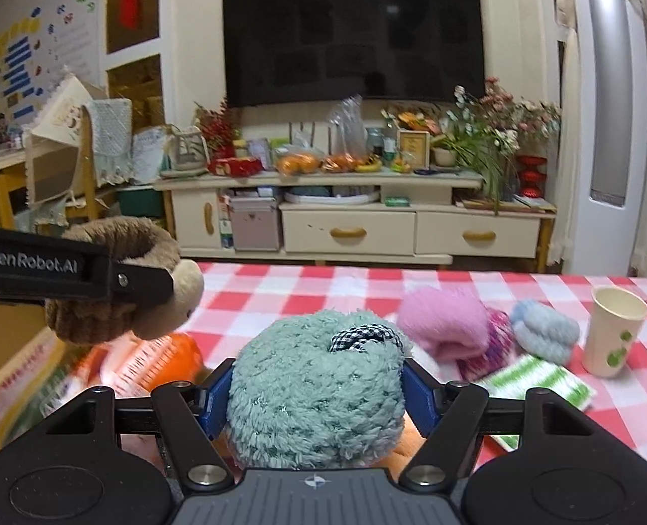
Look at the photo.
Could you tell me how far apart point 57,100 and point 492,347 really are?
Somewhere around 1.82 m.
Please tell me the depth of point 57,100 as seen from the camera.
Around 1.22 m.
Which one is closer up, point 492,347 or point 619,261?
Should be point 492,347.
